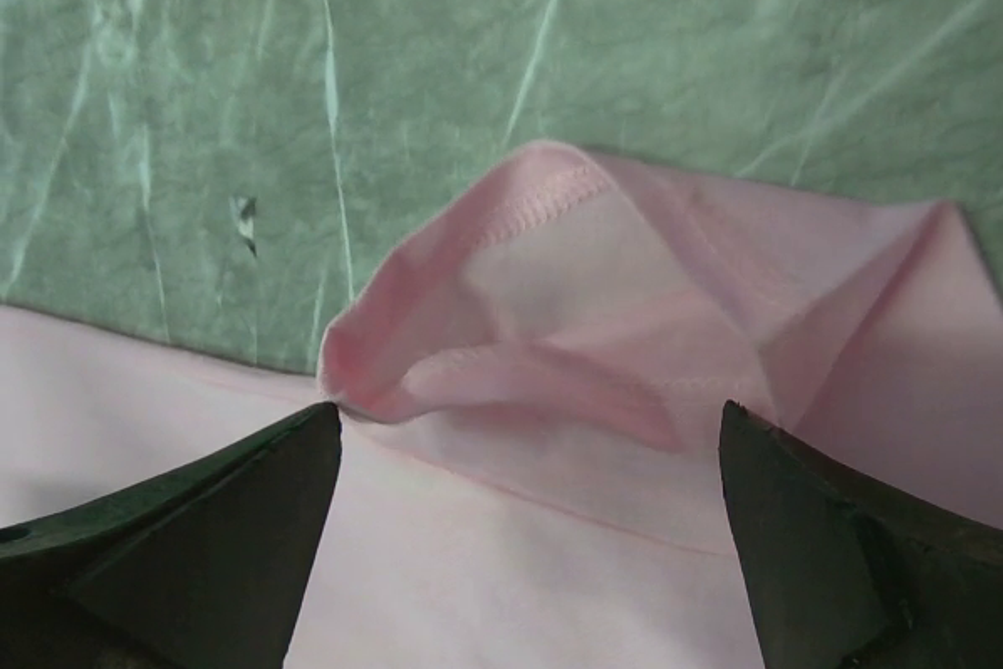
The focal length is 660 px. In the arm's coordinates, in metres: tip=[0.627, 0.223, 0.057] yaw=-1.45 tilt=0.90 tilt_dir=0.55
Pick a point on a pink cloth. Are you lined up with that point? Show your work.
Pink cloth: pixel (527, 579)
Spot straight below the gripper: (574, 401)
Gap right in the picture: about -0.019 m
Gap up in the picture: about -0.055 m
Picture right, in the arm's axes = (cos(yaw), sin(yaw)) = (cos(-1.45), sin(-1.45)) = (0.121, -0.993)
Picture up, in the arm's axes = (-sin(yaw), cos(yaw)) = (0.993, 0.121)
Move = gap right * picture right + gap up * picture up = -0.019 * (0.121, -0.993) + (-0.055) * (0.993, 0.121) = (-0.057, 0.012) m
New position = tip + move = (0.627, 0.223) + (-0.057, 0.012) = (0.570, 0.235) m
Distance to move = sqrt((-0.057)^2 + 0.012^2) = 0.058 m
Lined up (within 0.02 m)? 0.058 >= 0.02, so no
